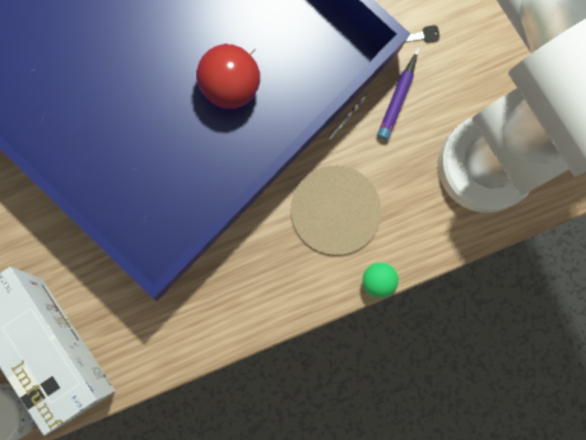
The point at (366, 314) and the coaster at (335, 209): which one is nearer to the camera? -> The coaster at (335, 209)
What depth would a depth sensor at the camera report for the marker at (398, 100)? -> Approx. 45.7 inches
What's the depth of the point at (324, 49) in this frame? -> Approx. 46.2 inches
